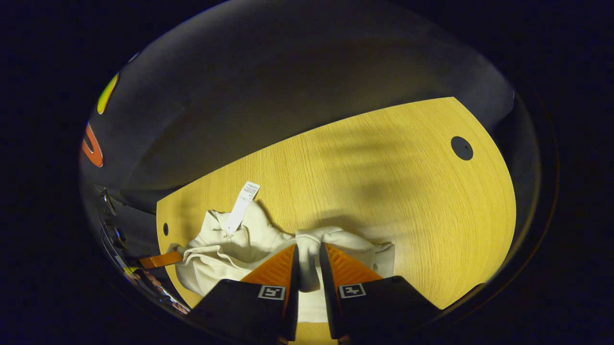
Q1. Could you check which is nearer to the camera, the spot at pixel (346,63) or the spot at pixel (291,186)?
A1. the spot at pixel (346,63)

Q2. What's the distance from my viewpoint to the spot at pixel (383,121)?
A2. 0.261m

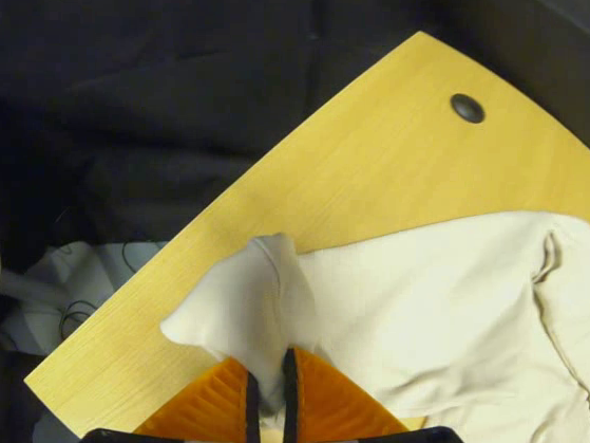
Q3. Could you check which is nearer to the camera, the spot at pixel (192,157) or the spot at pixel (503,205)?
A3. the spot at pixel (503,205)

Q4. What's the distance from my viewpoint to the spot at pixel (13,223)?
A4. 0.790m

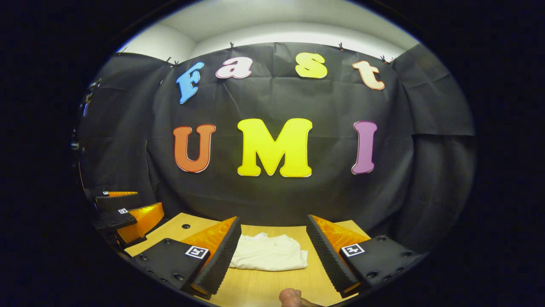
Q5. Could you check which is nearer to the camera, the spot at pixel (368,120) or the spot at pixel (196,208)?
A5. the spot at pixel (368,120)

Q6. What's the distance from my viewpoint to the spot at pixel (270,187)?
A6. 0.672m

